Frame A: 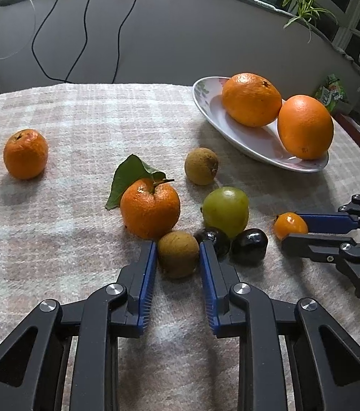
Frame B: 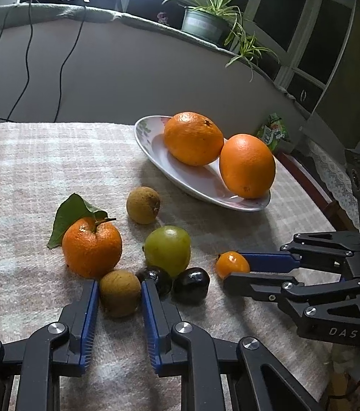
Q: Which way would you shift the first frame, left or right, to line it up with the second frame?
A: Left.
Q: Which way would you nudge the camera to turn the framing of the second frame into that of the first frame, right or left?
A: Left.
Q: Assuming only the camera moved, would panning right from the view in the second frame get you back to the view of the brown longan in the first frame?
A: No.
